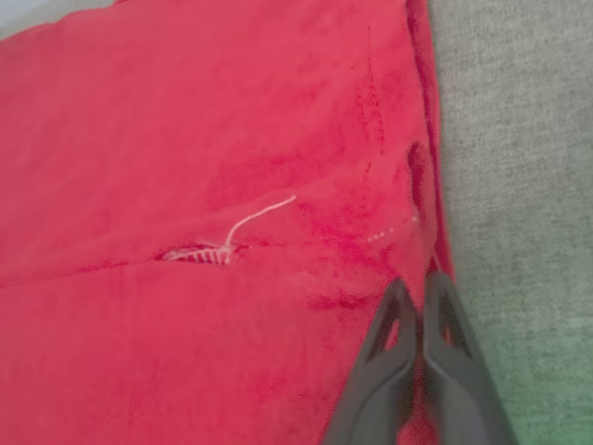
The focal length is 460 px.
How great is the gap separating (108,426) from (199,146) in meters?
0.082

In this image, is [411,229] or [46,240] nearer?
[411,229]

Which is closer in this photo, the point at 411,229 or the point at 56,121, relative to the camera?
the point at 411,229

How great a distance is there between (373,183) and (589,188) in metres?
0.053

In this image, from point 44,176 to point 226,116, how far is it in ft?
0.274

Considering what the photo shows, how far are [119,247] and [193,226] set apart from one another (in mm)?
28

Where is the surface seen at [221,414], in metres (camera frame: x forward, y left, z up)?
(0.116, 0.017, -0.046)

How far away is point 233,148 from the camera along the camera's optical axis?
0.145 metres

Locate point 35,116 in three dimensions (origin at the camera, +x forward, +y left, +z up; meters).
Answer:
(0.216, 0.106, 0.044)

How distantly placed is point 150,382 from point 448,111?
10.8cm

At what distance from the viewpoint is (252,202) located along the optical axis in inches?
5.24

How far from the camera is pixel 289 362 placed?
0.110 meters

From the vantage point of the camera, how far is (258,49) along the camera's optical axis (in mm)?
159

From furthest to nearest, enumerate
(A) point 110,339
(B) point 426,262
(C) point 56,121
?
(C) point 56,121
(A) point 110,339
(B) point 426,262

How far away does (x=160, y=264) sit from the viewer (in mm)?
143

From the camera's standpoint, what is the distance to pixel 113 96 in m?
0.191

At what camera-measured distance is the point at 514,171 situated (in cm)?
10.9

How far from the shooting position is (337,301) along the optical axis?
0.108 meters

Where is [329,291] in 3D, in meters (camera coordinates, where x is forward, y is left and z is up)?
(0.110, -0.008, -0.016)

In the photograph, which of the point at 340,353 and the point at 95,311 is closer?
the point at 340,353

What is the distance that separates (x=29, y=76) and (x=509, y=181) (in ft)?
0.708

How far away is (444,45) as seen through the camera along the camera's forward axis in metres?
0.135

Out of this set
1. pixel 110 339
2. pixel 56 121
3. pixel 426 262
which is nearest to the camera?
pixel 426 262
